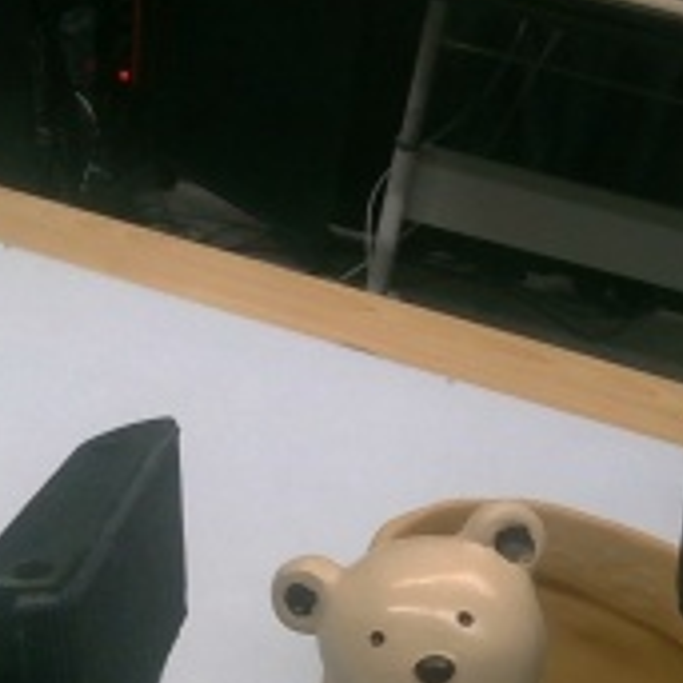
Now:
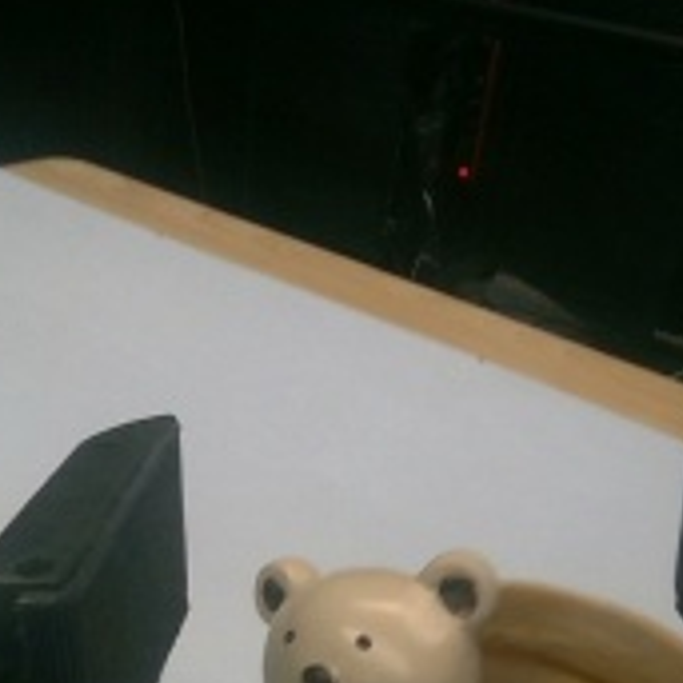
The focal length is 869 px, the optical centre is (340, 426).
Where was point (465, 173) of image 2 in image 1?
[126, 76]
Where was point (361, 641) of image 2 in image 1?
moved
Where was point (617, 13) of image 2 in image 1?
out of view
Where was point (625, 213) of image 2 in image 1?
[289, 111]
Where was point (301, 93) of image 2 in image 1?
out of view
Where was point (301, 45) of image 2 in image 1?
out of view
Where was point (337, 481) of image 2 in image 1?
out of view
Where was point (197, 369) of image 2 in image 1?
out of view
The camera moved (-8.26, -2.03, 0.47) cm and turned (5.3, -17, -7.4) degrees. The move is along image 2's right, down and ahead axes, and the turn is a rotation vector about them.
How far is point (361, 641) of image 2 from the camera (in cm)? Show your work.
In image 1: it moved, so can't triangulate
Depth ≈ 10.2 cm
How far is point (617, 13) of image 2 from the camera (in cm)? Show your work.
In image 1: out of view, so can't triangulate
Depth ≈ 175.7 cm
